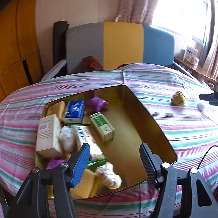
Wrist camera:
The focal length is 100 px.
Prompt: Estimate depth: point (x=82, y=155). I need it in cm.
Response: The camera is 9.0 centimeters from point (x=82, y=155).

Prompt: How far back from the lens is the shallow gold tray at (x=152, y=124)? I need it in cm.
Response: It's about 23.0 centimeters away.

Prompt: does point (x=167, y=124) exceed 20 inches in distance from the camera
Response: no

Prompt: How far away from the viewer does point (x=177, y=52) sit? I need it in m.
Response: Maybe 1.073 meters.

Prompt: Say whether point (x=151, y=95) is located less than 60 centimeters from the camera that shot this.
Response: yes

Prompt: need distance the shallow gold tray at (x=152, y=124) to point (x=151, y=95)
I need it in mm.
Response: It's about 196 millimeters.

